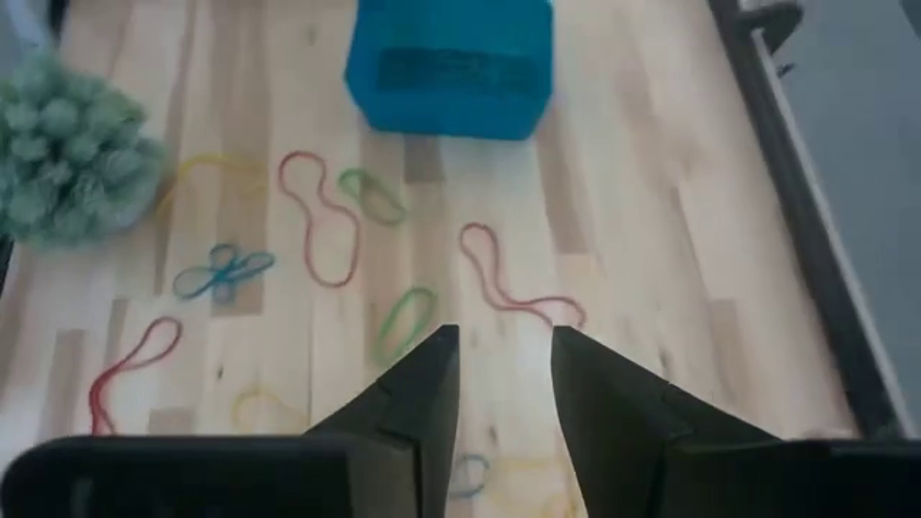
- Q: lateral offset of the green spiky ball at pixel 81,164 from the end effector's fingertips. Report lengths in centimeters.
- Left: 29.0 centimeters.
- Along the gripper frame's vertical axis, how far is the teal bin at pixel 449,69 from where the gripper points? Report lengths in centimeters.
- Up: 7.3 centimeters.
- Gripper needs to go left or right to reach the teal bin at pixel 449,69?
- Left.
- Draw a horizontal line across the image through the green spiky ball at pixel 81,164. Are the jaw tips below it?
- Yes.
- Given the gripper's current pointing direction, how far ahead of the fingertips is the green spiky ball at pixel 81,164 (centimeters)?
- 24.5 centimeters.
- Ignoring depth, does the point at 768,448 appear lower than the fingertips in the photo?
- Yes.
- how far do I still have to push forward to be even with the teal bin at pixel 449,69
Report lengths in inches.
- 17.1 inches.
